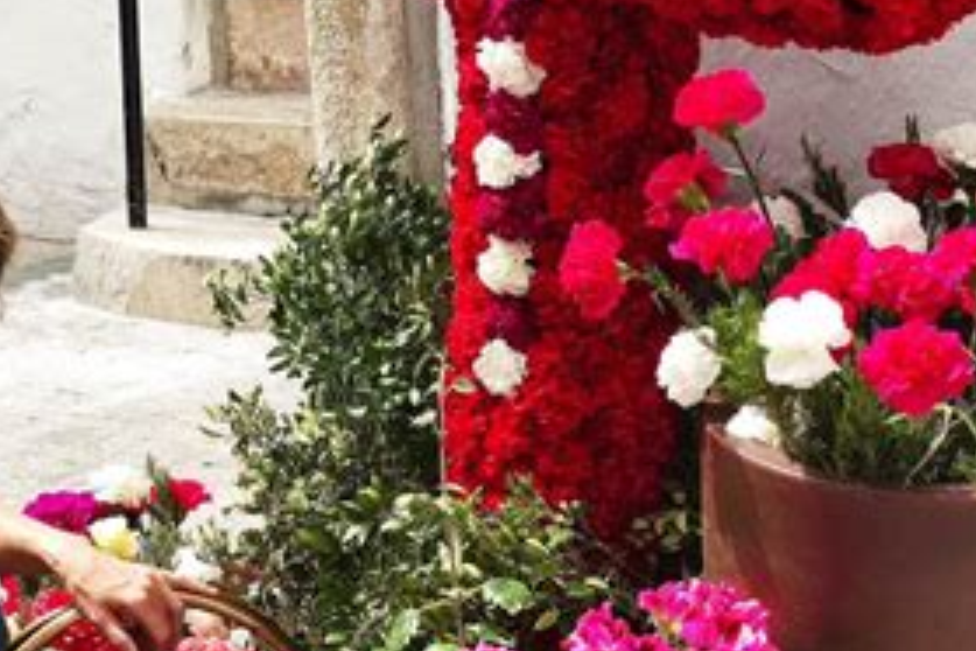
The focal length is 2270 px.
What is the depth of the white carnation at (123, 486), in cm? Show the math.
Endpoints: (87, 478), (150, 490)
Physical size ≈ 9.5 cm
Size in pixels = √((150 − 87)² + (490 − 478)²) = 64 px
Distance from the camera = focal length × physical size ÷ size in pixels = 2270 × 9.5 ÷ 64 = 337.0 cm
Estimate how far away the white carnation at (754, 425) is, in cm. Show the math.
Endpoints: (725, 424), (778, 437)
Physical size ≈ 6.3 cm
Size in pixels = √((778 − 725)² + (437 − 424)²) = 55 px
Distance from the camera = focal length × physical size ÷ size in pixels = 2270 × 6.3 ÷ 55 = 260.0 cm
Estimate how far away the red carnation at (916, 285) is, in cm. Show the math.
Endpoints: (857, 283), (962, 283)
Physical size ≈ 11.2 cm
Size in pixels = 962 − 857 = 105 px
Distance from the camera = focal length × physical size ÷ size in pixels = 2270 × 11.2 ÷ 105 = 242.1 cm
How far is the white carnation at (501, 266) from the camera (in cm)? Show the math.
Endpoints: (502, 238), (502, 296)
Physical size ≈ 7.5 cm
Size in pixels = 296 − 238 = 58 px
Distance from the camera = focal length × physical size ÷ size in pixels = 2270 × 7.5 ÷ 58 = 293.5 cm
